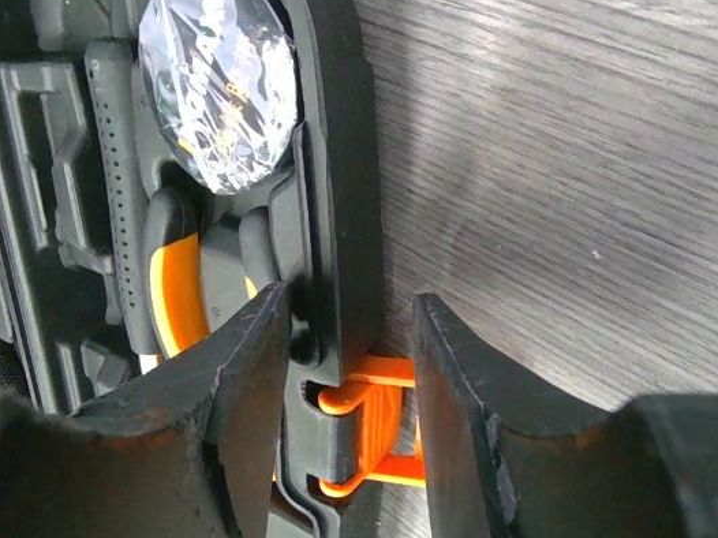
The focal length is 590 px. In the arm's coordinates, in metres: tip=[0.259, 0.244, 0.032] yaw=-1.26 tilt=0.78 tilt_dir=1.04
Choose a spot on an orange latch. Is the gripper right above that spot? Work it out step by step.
Orange latch: pixel (377, 383)
Where the gripper would land: (350, 301)
Gap right in the image: about 0.008 m
Gap up in the image: about -0.020 m
Image right, in the arm's axes = (cos(yaw), sin(yaw)) = (cos(-1.26), sin(-1.26)) = (0.306, -0.952)
Image up, in the arm's axes = (-sin(yaw), cos(yaw)) = (0.952, 0.306)
Move = gap right * image right + gap up * image up = 0.008 * (0.306, -0.952) + (-0.020) * (0.952, 0.306) = (-0.017, -0.014) m
New position = tip + move = (0.259, 0.244) + (-0.017, -0.014) = (0.242, 0.230) m
Length of the move = sqrt((-0.017)^2 + (-0.014)^2) = 0.022 m
Lined up (within 0.02 m)? 0.022 >= 0.02, so no
